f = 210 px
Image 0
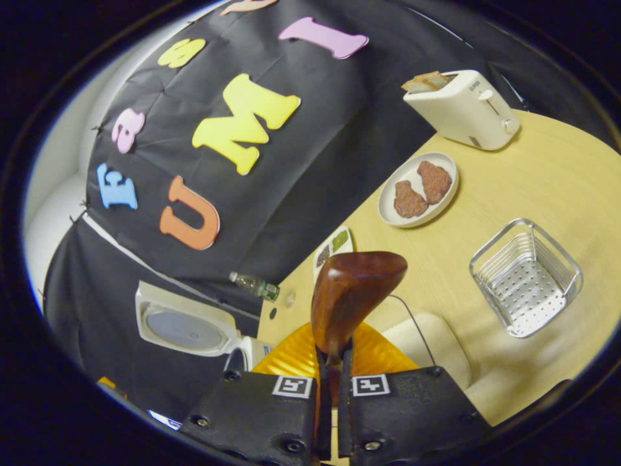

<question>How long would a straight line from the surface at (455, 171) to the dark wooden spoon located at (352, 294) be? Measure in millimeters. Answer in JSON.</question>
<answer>{"value_mm": 378}</answer>
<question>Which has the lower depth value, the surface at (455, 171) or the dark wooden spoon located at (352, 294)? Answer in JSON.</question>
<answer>{"value": "dark wooden spoon located at (352, 294)"}</answer>
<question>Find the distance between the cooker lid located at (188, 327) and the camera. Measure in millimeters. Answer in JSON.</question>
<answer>{"value_mm": 336}</answer>
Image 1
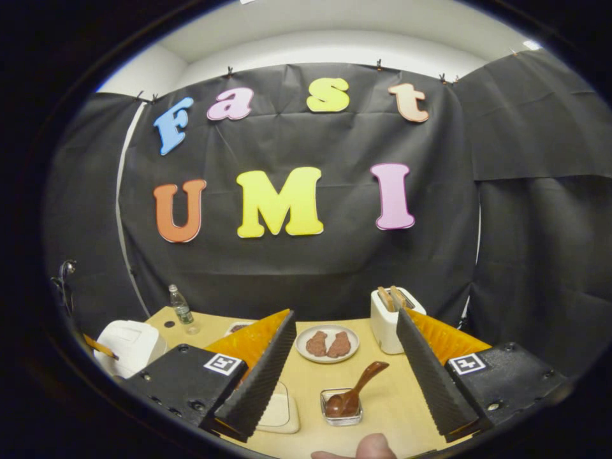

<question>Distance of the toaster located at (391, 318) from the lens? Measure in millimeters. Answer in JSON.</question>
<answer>{"value_mm": 439}</answer>
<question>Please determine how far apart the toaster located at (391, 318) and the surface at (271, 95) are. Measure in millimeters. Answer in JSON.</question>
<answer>{"value_mm": 1161}</answer>
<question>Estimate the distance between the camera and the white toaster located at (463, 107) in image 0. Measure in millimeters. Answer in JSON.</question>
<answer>{"value_mm": 192}</answer>
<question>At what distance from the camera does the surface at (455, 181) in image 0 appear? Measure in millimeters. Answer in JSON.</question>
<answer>{"value_mm": 289}</answer>
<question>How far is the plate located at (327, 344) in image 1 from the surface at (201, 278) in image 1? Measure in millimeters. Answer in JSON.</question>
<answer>{"value_mm": 638}</answer>
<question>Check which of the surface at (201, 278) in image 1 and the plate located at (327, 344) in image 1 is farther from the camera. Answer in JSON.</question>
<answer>{"value": "surface at (201, 278) in image 1"}</answer>
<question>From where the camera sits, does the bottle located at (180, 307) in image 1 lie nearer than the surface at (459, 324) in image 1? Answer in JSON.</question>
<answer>{"value": true}</answer>
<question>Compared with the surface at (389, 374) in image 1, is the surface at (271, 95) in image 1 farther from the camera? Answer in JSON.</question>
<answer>{"value": true}</answer>
